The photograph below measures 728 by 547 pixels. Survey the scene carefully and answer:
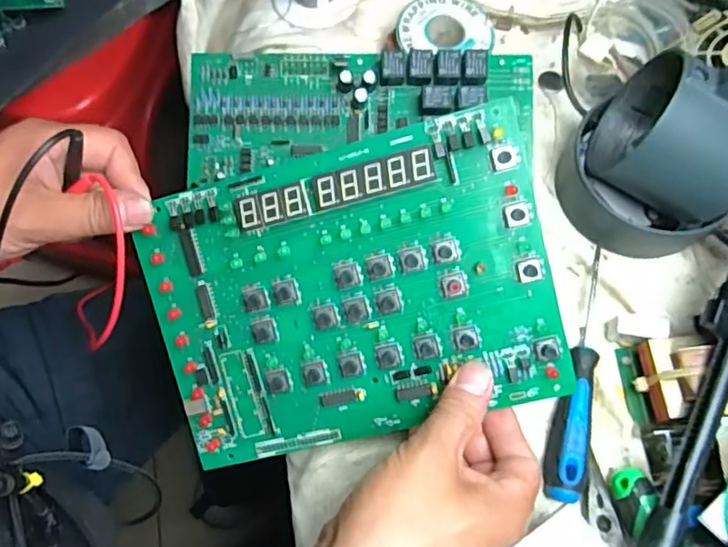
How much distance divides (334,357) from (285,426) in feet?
0.166

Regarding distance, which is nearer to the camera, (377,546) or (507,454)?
(377,546)

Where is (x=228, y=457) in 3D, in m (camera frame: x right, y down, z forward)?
(-0.081, 0.109, 0.356)

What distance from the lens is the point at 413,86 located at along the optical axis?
41.5cm

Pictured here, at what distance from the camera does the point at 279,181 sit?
0.334 m

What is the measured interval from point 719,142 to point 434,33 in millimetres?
196

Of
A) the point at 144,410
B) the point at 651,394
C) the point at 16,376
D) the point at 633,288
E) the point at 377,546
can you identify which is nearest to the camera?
the point at 377,546

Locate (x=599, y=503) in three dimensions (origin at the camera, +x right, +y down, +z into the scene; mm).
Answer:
(135, 132, 359)

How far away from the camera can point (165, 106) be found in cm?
80.0

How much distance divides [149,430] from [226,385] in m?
0.237

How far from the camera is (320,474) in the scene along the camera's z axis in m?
0.364

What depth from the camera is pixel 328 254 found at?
0.339 meters

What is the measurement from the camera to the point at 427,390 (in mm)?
341

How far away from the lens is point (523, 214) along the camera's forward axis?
322mm

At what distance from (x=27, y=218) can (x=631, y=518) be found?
14.42 inches

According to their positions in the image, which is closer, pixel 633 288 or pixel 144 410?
pixel 633 288

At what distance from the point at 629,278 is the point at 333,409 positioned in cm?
21.8

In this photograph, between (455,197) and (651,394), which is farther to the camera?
(651,394)

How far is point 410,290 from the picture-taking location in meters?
0.337

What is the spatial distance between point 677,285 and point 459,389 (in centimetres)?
18.9

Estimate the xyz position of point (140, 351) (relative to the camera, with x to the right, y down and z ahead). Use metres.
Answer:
(-0.202, 0.070, 0.538)

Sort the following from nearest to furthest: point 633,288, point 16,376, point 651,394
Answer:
point 651,394 → point 633,288 → point 16,376

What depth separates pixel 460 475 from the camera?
30.1cm
